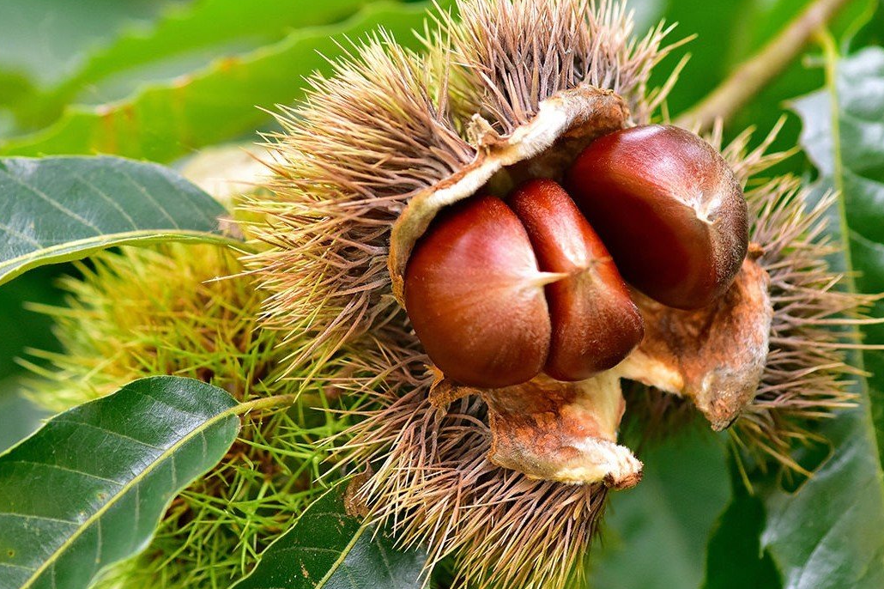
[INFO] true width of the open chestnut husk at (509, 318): 68 mm
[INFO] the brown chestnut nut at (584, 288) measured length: 26 mm
